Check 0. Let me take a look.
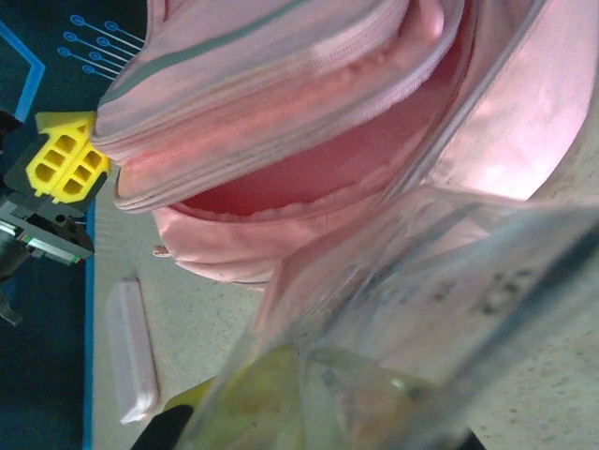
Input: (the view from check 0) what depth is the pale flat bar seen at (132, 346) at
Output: 0.511m.
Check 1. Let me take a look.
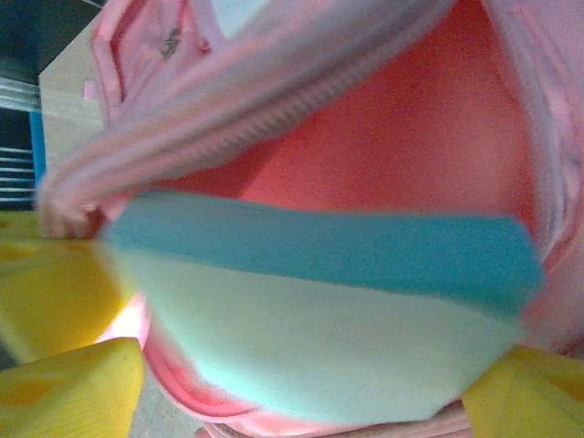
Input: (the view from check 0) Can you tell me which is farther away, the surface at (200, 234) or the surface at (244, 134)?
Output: The surface at (200, 234).
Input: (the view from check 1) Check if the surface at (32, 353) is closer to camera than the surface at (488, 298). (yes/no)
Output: No.
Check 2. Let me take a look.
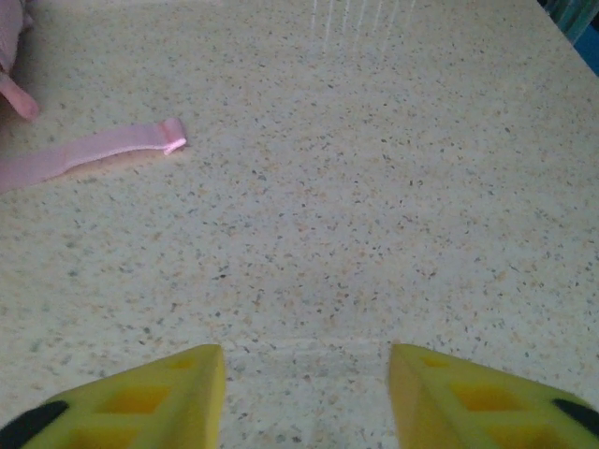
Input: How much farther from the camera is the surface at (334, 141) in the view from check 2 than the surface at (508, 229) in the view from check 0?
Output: 0.047m.
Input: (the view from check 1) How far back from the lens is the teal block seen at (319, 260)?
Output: 0.066m.
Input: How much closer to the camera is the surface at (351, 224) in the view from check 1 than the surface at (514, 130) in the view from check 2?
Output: 0.205m.
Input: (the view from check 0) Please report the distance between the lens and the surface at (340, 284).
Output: 0.206m.
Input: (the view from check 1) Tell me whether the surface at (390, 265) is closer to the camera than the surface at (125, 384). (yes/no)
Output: Yes.
